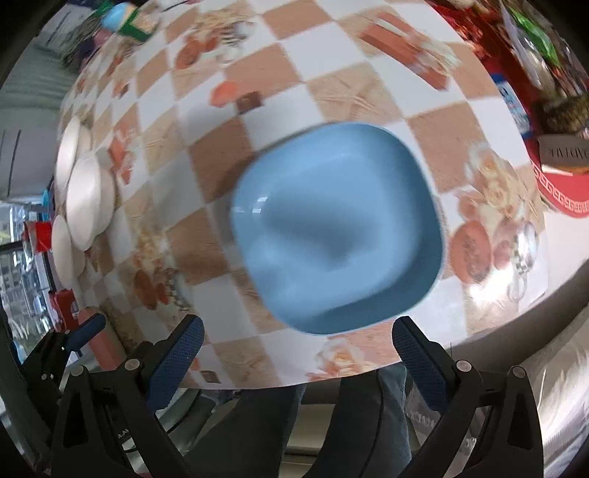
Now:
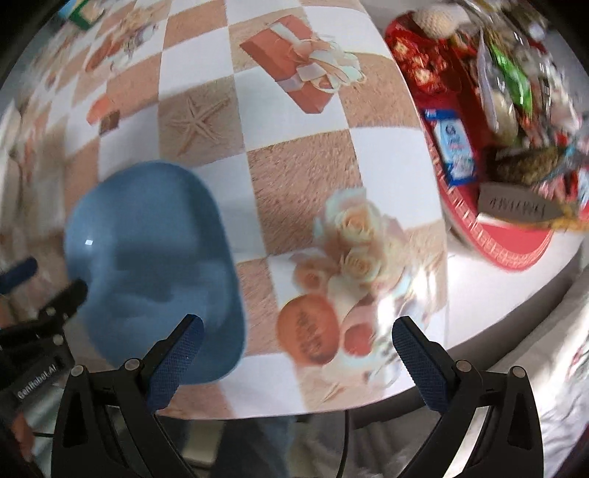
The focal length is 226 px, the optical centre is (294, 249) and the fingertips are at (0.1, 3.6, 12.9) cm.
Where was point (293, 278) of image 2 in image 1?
[457, 209]
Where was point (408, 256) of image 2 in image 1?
[519, 187]
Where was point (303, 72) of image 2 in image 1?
[421, 59]
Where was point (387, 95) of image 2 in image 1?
[479, 74]
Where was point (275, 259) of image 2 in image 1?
[444, 196]
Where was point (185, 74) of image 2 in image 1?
[319, 59]
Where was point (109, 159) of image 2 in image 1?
[264, 132]
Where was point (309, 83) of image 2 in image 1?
[429, 67]
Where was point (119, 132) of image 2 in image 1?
[266, 109]
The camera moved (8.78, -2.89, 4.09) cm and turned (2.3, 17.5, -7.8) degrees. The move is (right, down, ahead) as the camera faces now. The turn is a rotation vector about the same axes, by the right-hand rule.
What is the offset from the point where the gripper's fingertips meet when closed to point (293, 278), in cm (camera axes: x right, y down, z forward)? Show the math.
Match in image 1: (457, 209)
Lens distortion: too large to triangulate
Depth ≈ 14.3 cm
Right of the camera = (x − centre x) × depth / focal length = (293 − 294) × 14.3 / 226 = -0.1 cm
Down from the camera = (y − centre y) × depth / focal length = (278 − 249) × 14.3 / 226 = 1.8 cm
Offset = (right, down, depth) − fingertips = (-0.1, 1.8, 14.3) − (0.1, 3.6, 12.9) = (-0.2, -1.8, 1.4) cm
Between the fingers? no
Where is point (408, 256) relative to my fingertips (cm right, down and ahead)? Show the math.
Match in image 1: (519, 187)
Lens distortion: too large to triangulate
Depth ≈ 13.6 cm
Right of the camera ≈ 7.6 cm
Down from the camera ≈ 0.5 cm
Offset = (right, down, depth) − fingertips = (7.6, 0.5, 13.6) − (0.1, 3.6, 12.9) = (7.5, -3.1, 0.7) cm
Between the fingers? no
